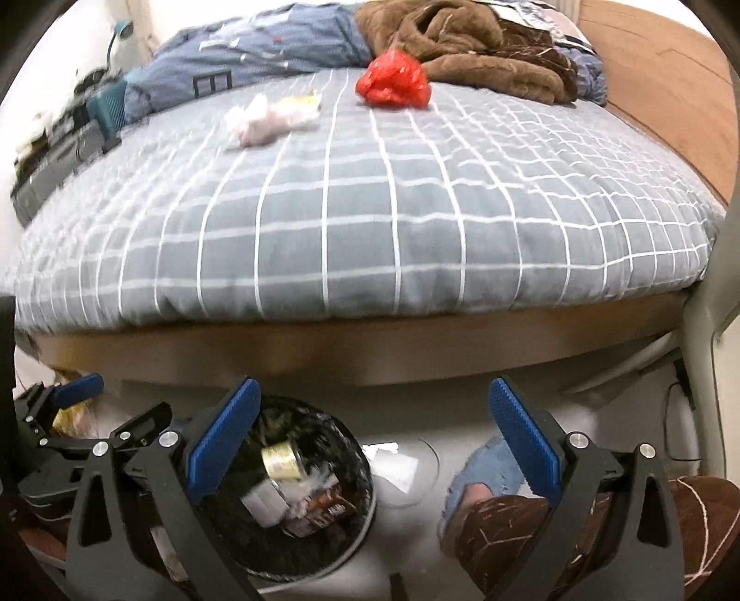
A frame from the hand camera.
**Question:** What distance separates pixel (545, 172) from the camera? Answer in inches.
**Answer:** 9.4 in.

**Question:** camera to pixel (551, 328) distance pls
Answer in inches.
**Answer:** 11.5 in.

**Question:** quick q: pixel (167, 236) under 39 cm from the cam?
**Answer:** Yes.

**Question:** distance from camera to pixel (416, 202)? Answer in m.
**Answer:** 0.195 m.

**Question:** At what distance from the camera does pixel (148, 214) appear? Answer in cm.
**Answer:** 19.9 cm.

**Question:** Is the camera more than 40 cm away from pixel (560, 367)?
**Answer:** Yes.

